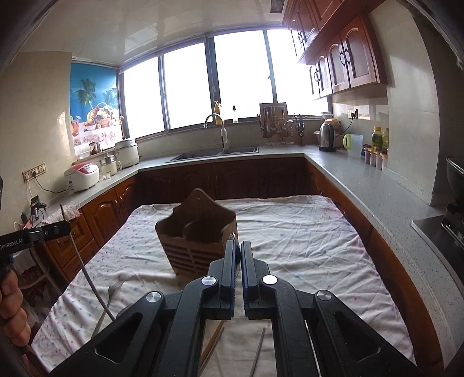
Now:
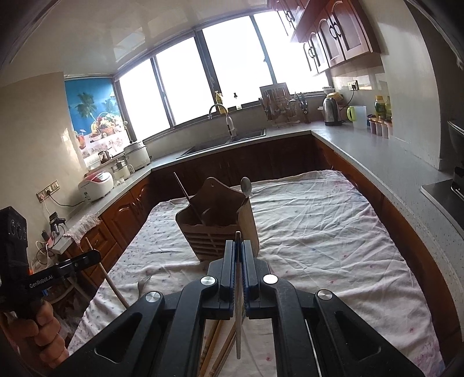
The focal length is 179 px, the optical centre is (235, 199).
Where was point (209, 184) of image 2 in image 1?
[195, 196]
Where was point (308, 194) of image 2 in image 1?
[295, 218]
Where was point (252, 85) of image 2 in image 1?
[252, 101]
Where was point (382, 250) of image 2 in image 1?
[367, 283]
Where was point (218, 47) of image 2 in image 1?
[226, 57]
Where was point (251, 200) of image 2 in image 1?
[237, 218]
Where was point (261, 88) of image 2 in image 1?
[261, 104]
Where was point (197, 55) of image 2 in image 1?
[204, 62]
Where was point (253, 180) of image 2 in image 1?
[241, 197]
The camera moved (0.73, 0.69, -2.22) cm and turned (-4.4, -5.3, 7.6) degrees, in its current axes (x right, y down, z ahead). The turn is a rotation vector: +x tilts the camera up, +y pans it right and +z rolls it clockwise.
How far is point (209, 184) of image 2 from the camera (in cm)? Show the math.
In image 1: (195, 196)
Lens distortion: small
Without the rotation = (195, 196) rotated by (4.4, 5.3, -7.6) degrees = (211, 187)
Disparity in y = 187 - 184 = 3 px, too small to triangulate
Depth by eye ≈ 36.8 cm
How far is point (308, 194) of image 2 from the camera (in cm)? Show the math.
In image 1: (295, 218)
Lens distortion: small
Without the rotation = (295, 218) rotated by (4.4, 5.3, -7.6) degrees = (315, 195)
Disparity in x = 315 - 308 = 7 px, too small to triangulate
Depth by eye ≈ 54.1 cm
